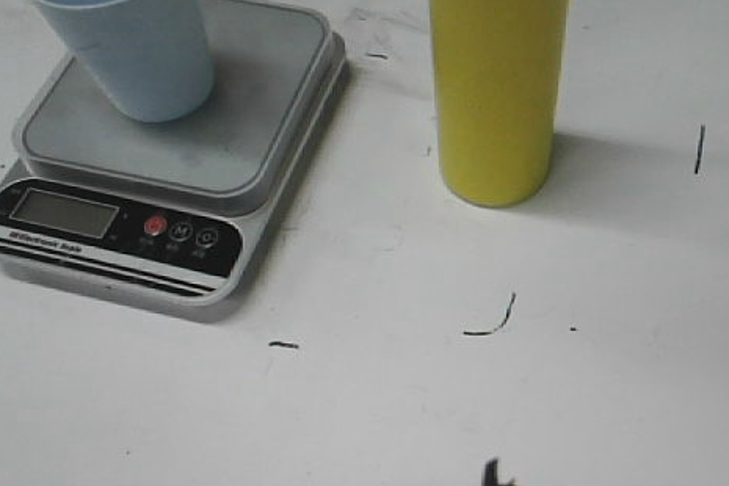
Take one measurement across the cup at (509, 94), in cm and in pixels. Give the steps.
Real span ≈ 5.9 cm
Edge pixels: (436, 94), (555, 94)
Span in pixels = 555 - 436 = 119 px
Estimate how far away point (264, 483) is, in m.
0.362
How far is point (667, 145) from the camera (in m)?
0.463
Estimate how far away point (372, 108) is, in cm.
47.8
